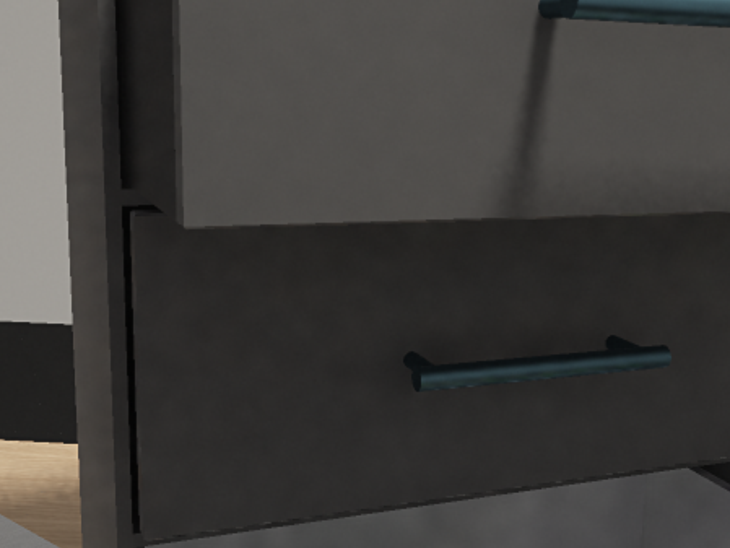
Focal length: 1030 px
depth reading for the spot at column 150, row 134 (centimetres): 38.4
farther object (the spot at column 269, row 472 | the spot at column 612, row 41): spot at column 269, row 472
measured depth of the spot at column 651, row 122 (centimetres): 37.0
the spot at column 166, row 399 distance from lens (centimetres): 44.1
